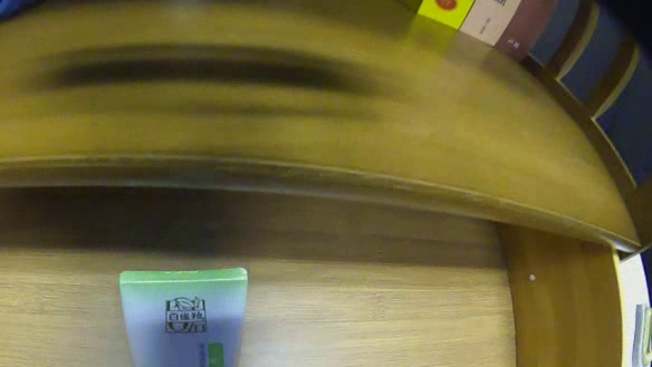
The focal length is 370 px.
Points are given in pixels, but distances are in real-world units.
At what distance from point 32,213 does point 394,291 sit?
240 millimetres

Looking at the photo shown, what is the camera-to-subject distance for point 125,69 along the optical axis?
12.1cm

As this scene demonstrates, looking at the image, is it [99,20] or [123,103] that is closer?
[123,103]

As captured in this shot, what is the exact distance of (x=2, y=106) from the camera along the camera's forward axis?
9.6cm

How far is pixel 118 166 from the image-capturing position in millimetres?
100

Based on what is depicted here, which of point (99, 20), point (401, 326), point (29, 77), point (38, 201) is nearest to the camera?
point (29, 77)

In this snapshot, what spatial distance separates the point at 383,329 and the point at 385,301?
21 millimetres

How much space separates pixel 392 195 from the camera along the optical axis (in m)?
0.131

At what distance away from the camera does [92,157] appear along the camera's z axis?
0.316ft

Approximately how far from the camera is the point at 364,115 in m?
0.142

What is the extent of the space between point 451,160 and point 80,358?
213 millimetres

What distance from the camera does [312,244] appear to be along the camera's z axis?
22.6cm

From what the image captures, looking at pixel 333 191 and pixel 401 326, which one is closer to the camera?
pixel 333 191

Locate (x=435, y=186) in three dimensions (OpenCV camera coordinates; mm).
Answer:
(42, -1, 134)

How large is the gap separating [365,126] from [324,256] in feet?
0.384

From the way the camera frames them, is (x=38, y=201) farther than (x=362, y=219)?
No

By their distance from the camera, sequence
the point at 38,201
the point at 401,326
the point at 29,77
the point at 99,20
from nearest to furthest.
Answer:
1. the point at 29,77
2. the point at 99,20
3. the point at 38,201
4. the point at 401,326

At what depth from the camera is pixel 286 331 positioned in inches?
7.46

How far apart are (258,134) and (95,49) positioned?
0.277ft

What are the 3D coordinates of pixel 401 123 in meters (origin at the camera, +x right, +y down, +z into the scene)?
(0.032, -0.029, 0.146)

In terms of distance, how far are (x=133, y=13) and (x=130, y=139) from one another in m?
0.098

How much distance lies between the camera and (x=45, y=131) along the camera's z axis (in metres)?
0.095

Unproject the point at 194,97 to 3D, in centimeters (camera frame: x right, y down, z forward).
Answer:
(-4.2, -3.6, 12.1)
